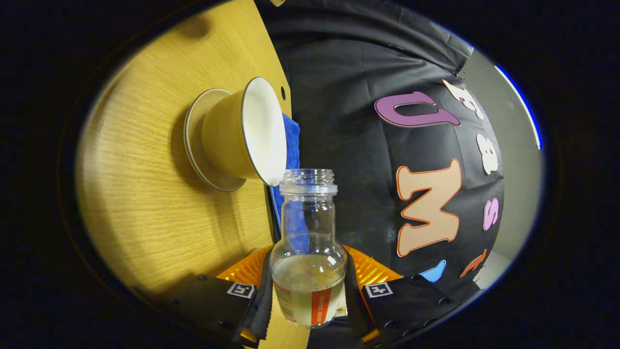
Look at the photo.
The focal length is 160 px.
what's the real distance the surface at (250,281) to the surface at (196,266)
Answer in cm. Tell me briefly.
Somewhere around 5.7 cm.
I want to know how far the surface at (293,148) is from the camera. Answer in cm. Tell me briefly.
I'd estimate 41.8 cm.
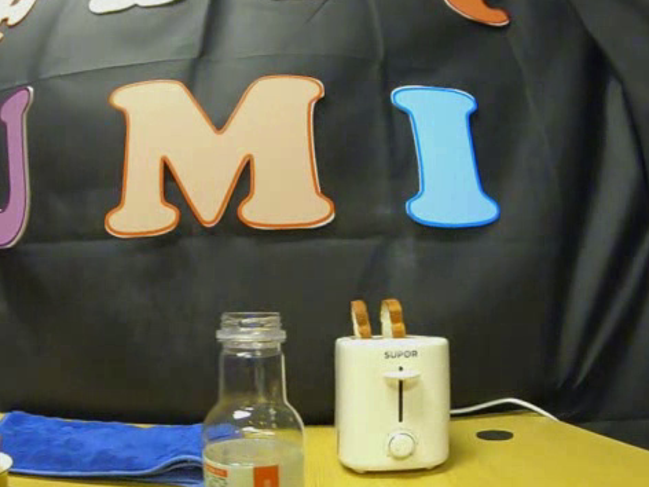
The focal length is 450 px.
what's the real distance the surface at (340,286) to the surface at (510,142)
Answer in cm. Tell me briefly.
Somewhere around 44.8 cm.
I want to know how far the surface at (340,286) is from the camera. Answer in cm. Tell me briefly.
I'd estimate 68.7 cm.
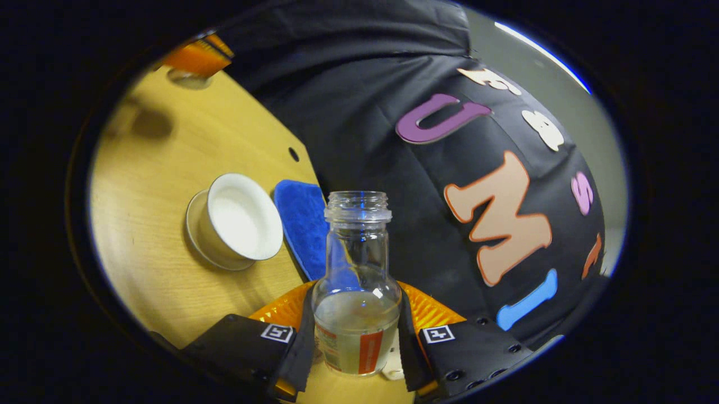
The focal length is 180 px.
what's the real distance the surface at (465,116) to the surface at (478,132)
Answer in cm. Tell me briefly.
Somewhere around 12.3 cm.
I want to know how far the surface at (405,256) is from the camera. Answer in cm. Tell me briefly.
I'd estimate 50.0 cm.
